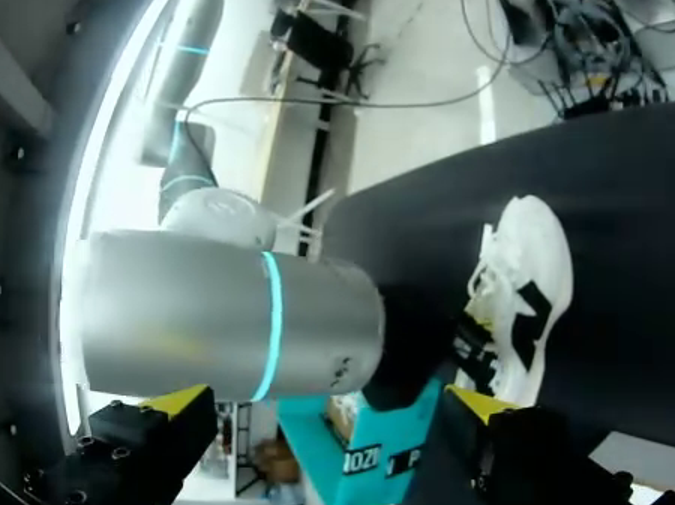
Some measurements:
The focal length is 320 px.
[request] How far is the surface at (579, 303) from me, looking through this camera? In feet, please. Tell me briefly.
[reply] It's about 1.0 ft away.
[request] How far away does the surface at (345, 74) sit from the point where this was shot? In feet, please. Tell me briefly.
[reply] Its depth is about 9.9 ft.
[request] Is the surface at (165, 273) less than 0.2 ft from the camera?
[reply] nope
